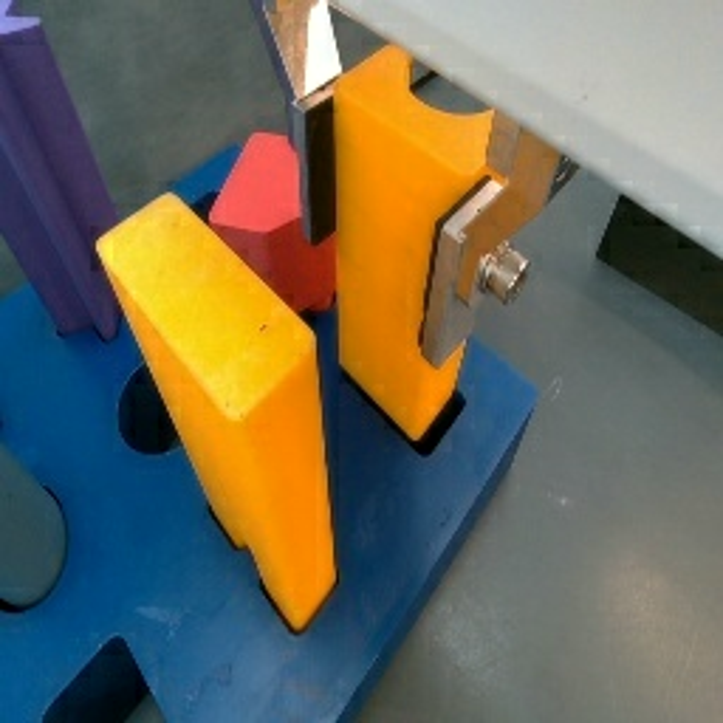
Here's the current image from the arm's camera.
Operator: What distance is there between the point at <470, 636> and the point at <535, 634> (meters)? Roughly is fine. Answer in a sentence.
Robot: The direct distance between the point at <470, 636> and the point at <535, 634> works out to 0.03 meters.
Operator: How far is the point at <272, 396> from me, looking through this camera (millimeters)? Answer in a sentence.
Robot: The estimated depth of the point at <272, 396> from the camera is 80 millimeters.
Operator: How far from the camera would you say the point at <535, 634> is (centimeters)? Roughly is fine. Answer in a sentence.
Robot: The z-distance from the camera to the point at <535, 634> is 20 centimeters.
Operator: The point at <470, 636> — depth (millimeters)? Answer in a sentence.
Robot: The point at <470, 636> sits 199 millimeters from the camera.
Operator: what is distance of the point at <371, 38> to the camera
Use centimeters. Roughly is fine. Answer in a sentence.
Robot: The z-distance from the camera to the point at <371, 38> is 39 centimeters.
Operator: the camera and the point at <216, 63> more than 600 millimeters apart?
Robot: No.
